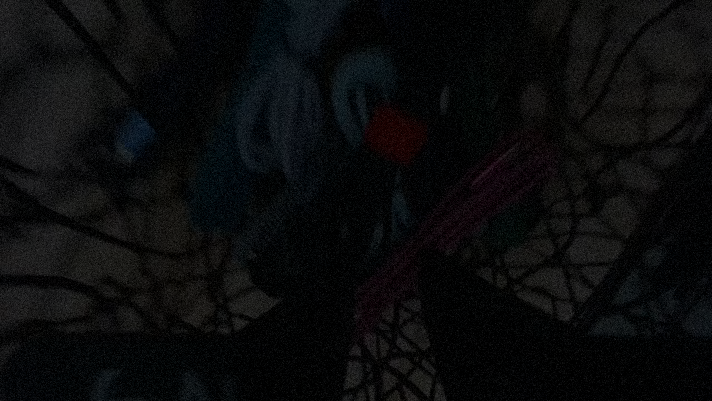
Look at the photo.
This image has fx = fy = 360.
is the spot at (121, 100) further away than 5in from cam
yes

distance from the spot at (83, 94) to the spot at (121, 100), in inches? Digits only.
0.6

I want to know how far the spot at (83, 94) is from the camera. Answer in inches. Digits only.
6.7

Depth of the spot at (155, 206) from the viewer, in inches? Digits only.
7.8

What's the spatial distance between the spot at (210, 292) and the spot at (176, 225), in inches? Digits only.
1.9

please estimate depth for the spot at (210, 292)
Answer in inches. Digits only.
8.8

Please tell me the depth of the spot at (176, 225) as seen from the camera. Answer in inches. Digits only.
8.0

